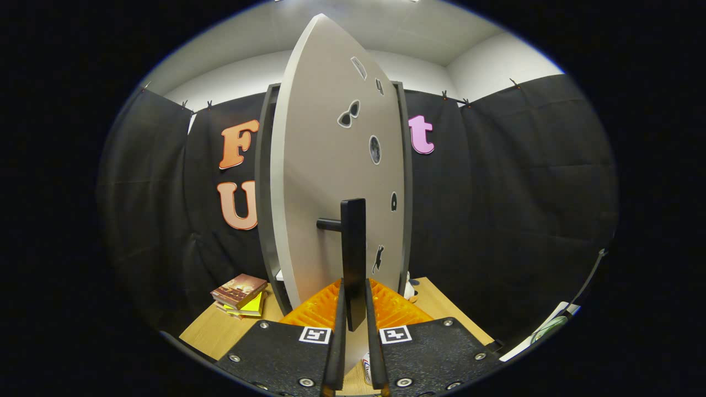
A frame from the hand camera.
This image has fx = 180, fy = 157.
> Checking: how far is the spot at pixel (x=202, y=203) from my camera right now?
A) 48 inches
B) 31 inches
B) 31 inches
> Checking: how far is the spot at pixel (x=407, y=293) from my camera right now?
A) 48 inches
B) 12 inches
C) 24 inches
C) 24 inches
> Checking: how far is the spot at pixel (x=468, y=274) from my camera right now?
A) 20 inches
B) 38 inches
B) 38 inches
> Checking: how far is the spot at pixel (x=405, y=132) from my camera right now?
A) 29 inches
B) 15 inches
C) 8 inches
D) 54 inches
B) 15 inches
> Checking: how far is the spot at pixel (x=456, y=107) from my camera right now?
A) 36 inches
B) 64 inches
A) 36 inches
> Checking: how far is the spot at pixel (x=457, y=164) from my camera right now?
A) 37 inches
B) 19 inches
A) 37 inches
